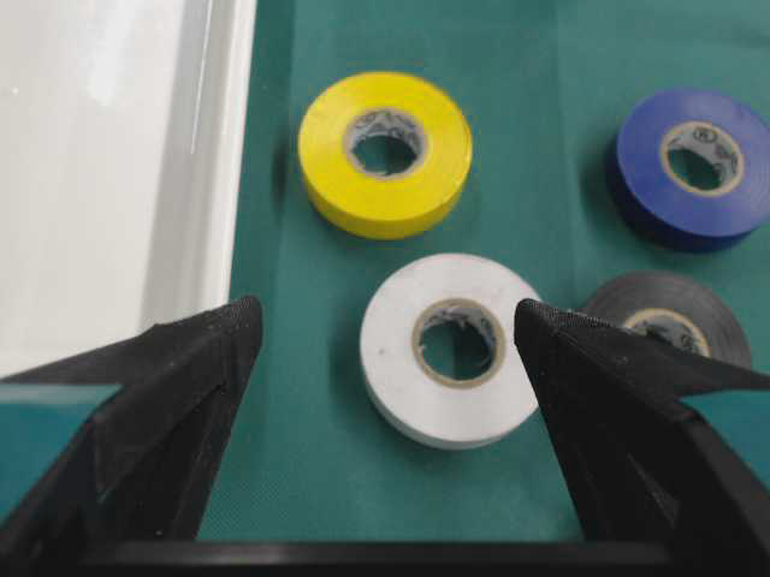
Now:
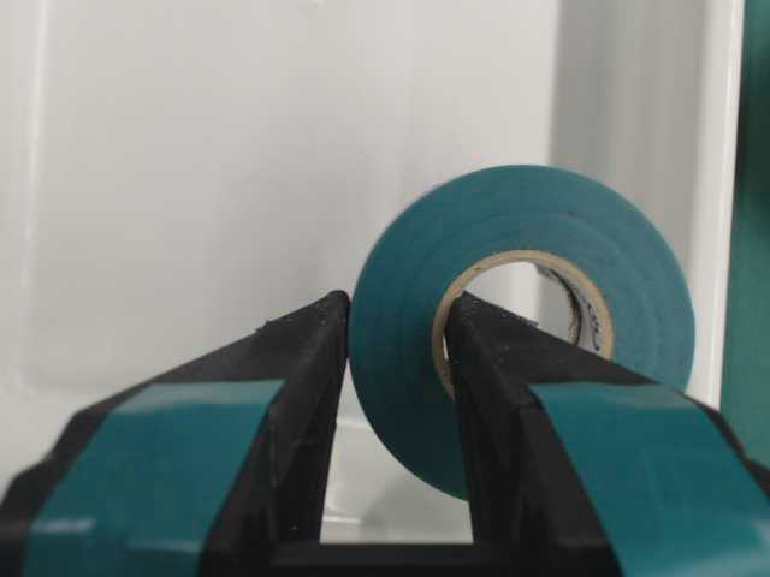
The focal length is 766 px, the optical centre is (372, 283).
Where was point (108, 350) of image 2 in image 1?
out of view
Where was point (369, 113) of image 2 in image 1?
[41, 150]
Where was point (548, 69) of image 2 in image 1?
[161, 127]
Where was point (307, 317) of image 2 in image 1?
on the gripper
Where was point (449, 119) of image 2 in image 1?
[94, 154]
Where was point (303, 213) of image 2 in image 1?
out of view
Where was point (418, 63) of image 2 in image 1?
[77, 122]
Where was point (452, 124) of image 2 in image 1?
[97, 157]
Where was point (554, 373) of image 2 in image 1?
on the gripper
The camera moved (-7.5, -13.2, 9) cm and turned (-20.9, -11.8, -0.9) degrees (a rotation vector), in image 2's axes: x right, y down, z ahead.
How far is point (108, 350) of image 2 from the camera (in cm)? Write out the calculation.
In image 1: out of view, so can't triangulate
Depth ~ 23.7 cm
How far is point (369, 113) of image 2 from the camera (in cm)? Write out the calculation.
In image 1: (41, 150)
Lens distortion: small
Corrected for the turn = (41, 150) rotated by (20.9, 11.8, 0.9) degrees = (189, -156)
Disparity in y = -156 - 113 = -269 px
Pixels from centre = -156 - 283 = -439 px
Depth = (focal length * move down - pixels from centre * move ahead) / disparity = (766 * (-13.2) - (-439) * 9) / (-269) = (-10111.2 - (-3951)) / (-269) = -6160.2 / (-269) = 22.9 cm
